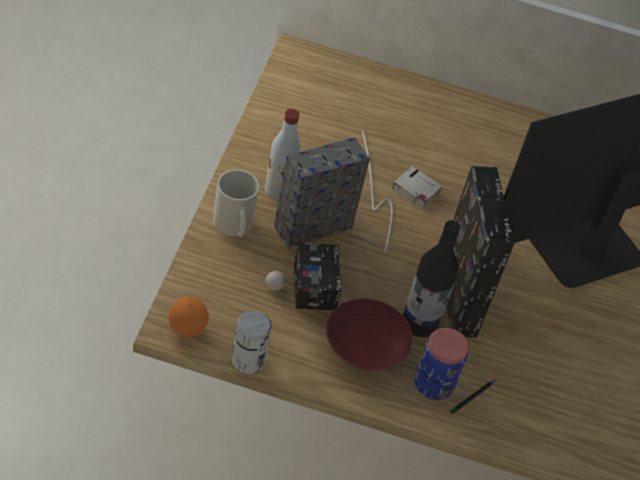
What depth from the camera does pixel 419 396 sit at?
101.86 inches

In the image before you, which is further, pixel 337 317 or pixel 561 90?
pixel 561 90

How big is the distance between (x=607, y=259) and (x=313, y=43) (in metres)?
0.889

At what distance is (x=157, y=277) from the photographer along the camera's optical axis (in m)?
3.543

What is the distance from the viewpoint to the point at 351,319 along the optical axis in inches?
105.15

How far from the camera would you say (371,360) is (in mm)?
2621

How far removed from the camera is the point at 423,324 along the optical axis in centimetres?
265.0

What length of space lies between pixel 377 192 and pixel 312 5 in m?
0.519

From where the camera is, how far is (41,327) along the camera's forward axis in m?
3.384

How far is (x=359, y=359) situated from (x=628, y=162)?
68.0 cm

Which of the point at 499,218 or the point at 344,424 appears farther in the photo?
the point at 344,424

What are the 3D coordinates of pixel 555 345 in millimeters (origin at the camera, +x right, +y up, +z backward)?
(483, -216, -2720)

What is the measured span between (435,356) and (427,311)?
0.146 m

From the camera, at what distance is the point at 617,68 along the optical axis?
303.1 centimetres

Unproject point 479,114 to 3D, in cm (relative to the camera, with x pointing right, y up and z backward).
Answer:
(37.8, 29.7, -314.0)

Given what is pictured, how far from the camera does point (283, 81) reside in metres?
3.114

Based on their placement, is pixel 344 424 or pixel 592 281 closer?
pixel 592 281

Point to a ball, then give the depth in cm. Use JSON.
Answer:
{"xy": [275, 280], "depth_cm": 267.6}
